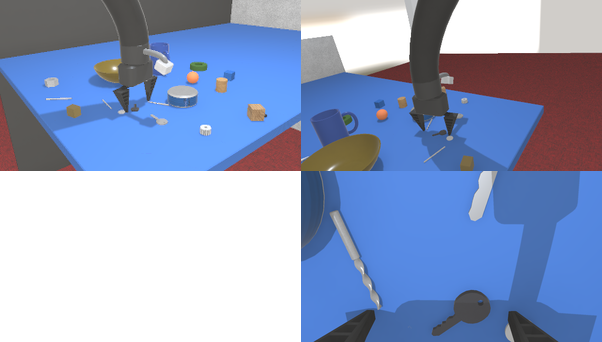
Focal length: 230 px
[INFO] spatial distance the key seen at 466,311 to the spot at 369,181 (centimeters): 9.1
[INFO] the key seen at 466,311 depth from viewpoint (centimeters): 14.3
[INFO] distance from the spot at 587,237 to the spot at 325,261 (centimeters): 14.9
[INFO] Euclidean distance the spot at 338,176 to the spot at 407,323 (centimeters): 9.6
